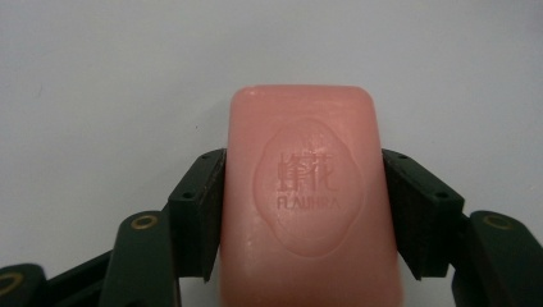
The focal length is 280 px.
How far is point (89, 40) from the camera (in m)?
0.145
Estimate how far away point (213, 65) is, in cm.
13.8
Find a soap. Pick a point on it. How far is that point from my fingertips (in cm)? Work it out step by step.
Where the fingertips would meet: at (295, 172), depth ~ 11.4 cm
Soap: at (310, 192), depth ~ 7.3 cm
Forward = object depth - fingertip depth = 7.3 - 11.4 = -4.1 cm
Right of the fingertips ~ 0.1 cm
Down from the fingertips ~ 0.3 cm
Total distance = sqrt(forward**2 + right**2 + down**2) = sqrt((-4.1)**2 + 0.1**2 + 0.3**2) = 4.1 cm
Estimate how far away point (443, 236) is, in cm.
6.6
